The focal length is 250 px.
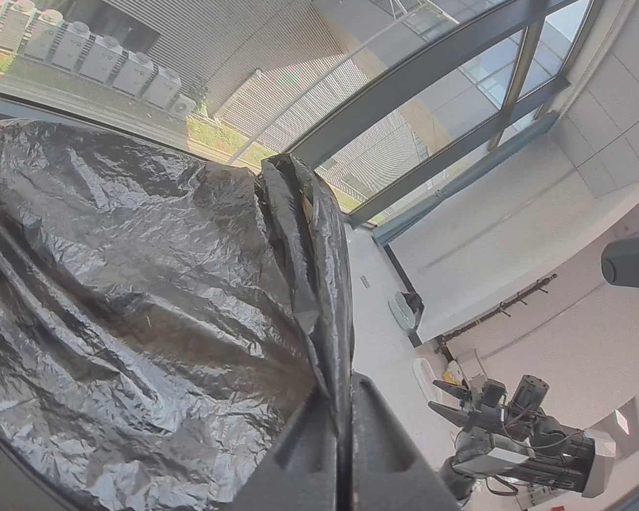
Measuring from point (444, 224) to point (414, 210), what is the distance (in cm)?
47.3

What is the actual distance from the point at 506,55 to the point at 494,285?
6.673 ft

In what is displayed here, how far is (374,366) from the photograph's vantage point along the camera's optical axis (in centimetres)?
143.3

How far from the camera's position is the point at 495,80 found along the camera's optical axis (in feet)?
5.01

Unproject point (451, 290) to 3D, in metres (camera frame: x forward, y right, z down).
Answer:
(2.883, 1.619, 0.448)

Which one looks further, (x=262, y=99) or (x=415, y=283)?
(x=415, y=283)

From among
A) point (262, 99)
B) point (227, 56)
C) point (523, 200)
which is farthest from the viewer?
point (523, 200)

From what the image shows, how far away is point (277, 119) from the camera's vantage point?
3.493 ft

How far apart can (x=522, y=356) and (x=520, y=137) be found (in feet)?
8.98

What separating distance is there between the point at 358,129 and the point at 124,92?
971 mm

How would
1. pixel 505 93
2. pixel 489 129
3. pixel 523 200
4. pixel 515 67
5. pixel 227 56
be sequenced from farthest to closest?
pixel 523 200 > pixel 489 129 > pixel 505 93 > pixel 515 67 > pixel 227 56

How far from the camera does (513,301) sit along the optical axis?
103.48 inches

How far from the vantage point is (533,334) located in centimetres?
248.8

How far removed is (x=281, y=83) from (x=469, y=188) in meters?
2.82

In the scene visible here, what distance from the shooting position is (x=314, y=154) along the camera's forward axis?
3.992ft

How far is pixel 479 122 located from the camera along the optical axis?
199.6 cm

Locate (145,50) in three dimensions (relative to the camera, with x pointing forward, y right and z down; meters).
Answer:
(0.521, -0.518, -0.584)

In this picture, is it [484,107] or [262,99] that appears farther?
[484,107]

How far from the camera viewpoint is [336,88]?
1040mm

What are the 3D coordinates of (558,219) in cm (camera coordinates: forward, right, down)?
(225.9, 283.3, -41.2)

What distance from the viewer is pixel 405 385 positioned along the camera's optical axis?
1608 millimetres

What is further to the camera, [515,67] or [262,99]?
[515,67]

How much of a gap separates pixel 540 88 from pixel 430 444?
3300 millimetres
